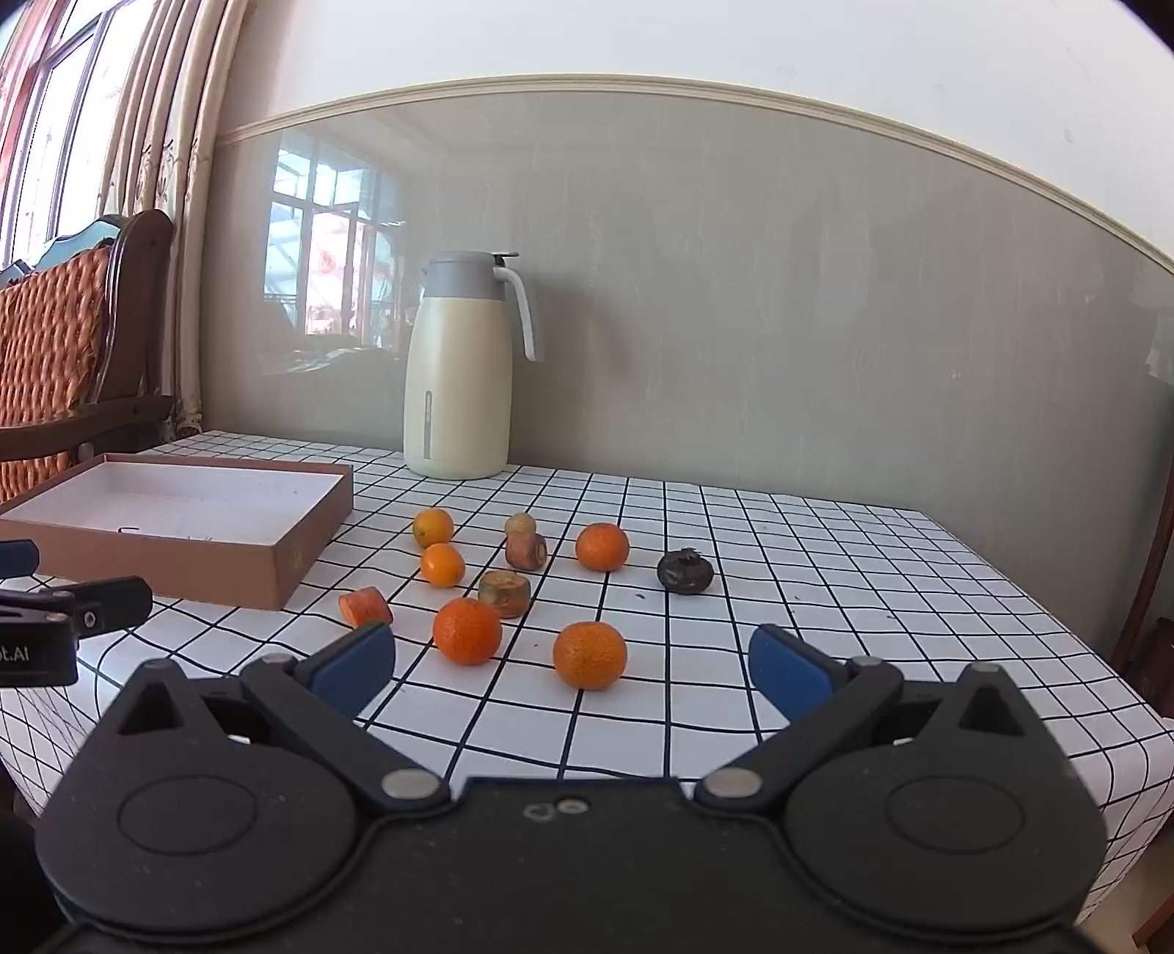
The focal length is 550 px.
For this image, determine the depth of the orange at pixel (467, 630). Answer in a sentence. That's 29.4 centimeters.
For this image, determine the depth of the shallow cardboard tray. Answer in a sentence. That's 46.3 centimeters.
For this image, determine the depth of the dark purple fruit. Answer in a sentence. That's 40.5 centimeters.
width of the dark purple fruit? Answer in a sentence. My estimate is 4.3 centimeters.
